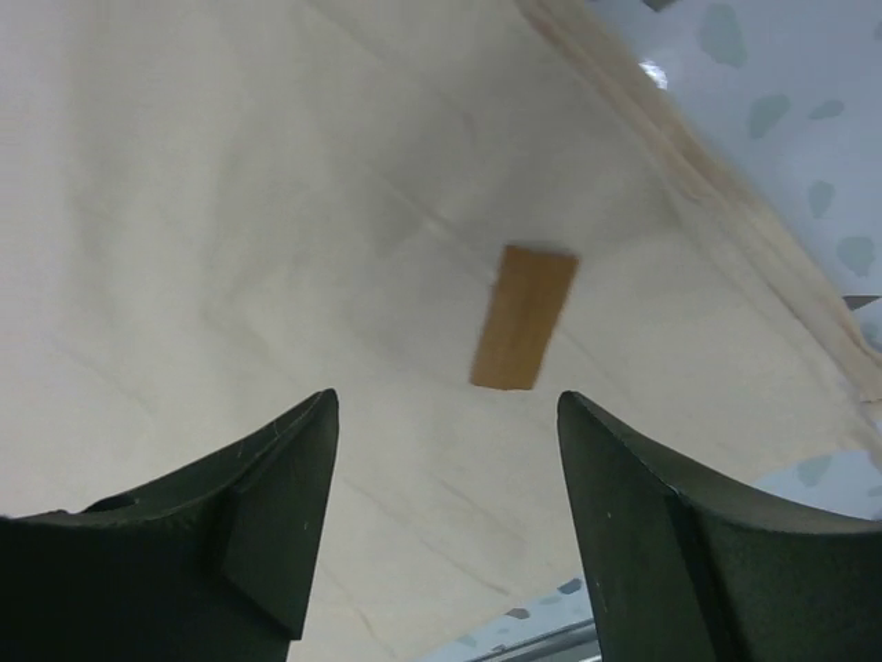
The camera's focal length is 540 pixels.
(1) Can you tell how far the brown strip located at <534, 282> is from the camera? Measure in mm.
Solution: It's 177 millimeters away.
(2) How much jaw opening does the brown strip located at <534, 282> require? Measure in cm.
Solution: roughly 2.3 centimeters
